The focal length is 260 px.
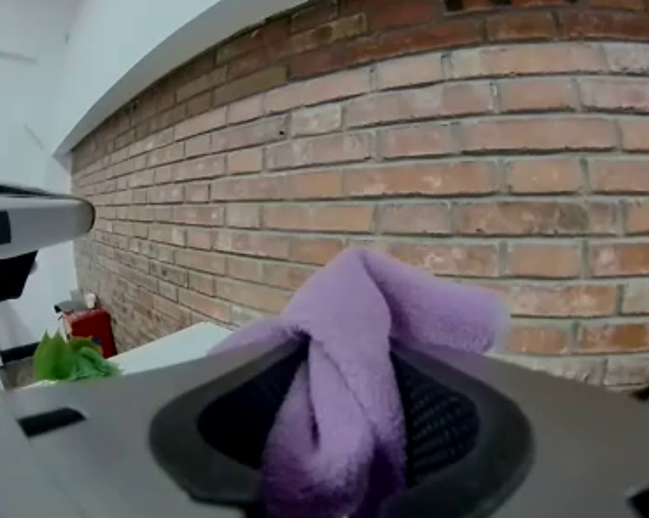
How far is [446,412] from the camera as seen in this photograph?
0.073m

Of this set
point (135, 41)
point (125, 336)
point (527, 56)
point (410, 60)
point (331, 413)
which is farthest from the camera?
point (125, 336)

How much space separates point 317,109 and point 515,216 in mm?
370

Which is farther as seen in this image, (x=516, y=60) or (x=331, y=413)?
(x=516, y=60)

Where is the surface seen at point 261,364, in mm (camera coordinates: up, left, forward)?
(-35, 21, 87)

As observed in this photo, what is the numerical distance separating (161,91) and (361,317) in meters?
0.960

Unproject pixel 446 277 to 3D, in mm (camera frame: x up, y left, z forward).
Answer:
(-32, -182, 375)

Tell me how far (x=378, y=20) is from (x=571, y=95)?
0.333m

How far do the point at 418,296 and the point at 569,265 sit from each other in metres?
0.335

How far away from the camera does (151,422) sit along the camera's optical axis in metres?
0.053

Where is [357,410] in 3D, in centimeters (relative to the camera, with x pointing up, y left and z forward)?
(-5.6, -1.1, 9.4)

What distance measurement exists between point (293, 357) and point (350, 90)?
0.430m

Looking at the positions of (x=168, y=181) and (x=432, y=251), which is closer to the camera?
(x=432, y=251)

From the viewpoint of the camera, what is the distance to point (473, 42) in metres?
0.272

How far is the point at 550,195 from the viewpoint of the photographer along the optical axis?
0.278 meters

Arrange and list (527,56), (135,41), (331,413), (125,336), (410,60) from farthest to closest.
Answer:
(125,336), (135,41), (410,60), (527,56), (331,413)

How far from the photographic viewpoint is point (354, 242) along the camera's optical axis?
435 millimetres

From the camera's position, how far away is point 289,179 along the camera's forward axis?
47.9 cm

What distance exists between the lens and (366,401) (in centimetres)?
9.4

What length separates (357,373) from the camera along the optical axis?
0.097m

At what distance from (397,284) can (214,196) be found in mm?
583

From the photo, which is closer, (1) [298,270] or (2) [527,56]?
(2) [527,56]

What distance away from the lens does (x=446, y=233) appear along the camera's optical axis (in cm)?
36.0
